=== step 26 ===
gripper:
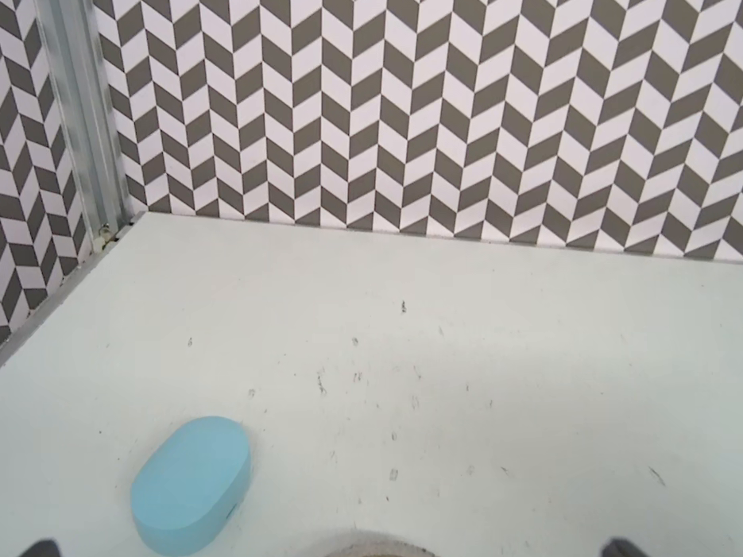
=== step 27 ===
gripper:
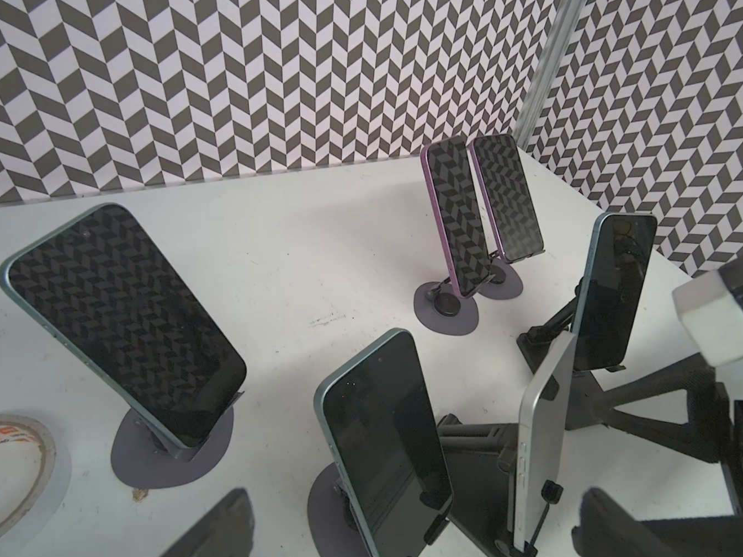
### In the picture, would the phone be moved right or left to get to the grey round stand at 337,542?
right

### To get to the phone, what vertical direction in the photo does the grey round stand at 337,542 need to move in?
up

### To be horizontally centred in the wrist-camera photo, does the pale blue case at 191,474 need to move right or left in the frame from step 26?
right

